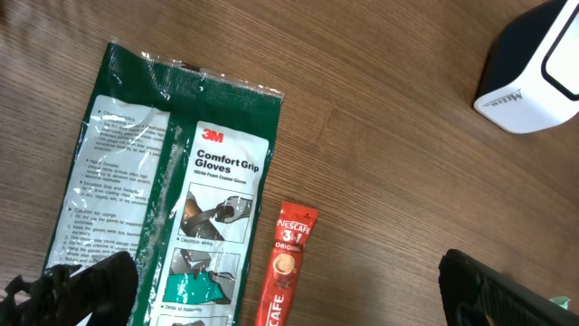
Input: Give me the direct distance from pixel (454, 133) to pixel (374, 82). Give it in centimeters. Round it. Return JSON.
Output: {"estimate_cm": 11}
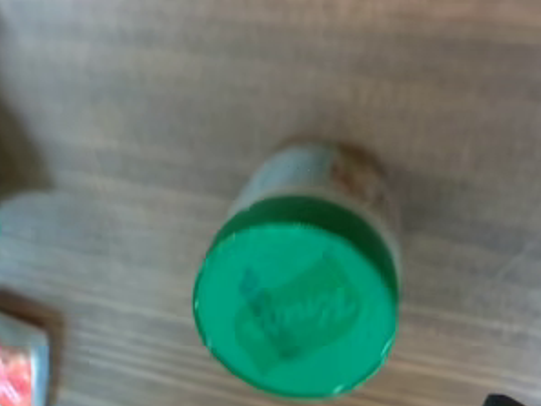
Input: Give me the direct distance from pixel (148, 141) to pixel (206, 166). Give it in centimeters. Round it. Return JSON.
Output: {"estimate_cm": 3}
